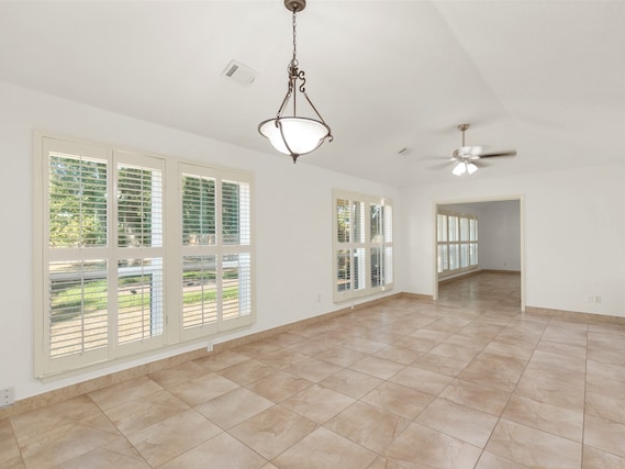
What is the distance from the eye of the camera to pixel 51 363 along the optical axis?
2.69 meters

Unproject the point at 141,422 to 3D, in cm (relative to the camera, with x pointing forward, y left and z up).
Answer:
(244, 130, -143)

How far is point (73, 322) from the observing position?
9.14 ft

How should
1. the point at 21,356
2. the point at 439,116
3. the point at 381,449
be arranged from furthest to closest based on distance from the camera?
the point at 439,116 > the point at 21,356 > the point at 381,449

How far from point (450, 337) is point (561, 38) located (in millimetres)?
3534

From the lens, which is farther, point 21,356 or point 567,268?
point 567,268

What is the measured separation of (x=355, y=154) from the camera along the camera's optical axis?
4.89 m

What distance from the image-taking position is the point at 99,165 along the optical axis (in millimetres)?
2970

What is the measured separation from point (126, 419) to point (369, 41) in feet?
11.4

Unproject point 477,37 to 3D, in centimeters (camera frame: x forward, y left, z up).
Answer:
(228, -120, 143)

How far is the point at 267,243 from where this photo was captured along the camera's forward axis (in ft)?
14.5

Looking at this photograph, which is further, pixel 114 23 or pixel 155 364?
pixel 155 364

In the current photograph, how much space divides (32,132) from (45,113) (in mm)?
201

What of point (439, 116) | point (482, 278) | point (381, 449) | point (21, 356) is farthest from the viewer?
point (482, 278)

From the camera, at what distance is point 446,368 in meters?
3.31

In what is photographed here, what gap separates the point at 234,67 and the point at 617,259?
6.15m

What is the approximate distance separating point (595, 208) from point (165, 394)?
6.57 m

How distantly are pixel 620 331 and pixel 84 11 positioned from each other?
275 inches

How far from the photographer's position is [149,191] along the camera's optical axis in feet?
10.7

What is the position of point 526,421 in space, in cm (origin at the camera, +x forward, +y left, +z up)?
(233, -160, -139)

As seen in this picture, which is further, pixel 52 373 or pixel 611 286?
pixel 611 286

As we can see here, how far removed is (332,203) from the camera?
217 inches

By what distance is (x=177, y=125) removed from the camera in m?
3.47
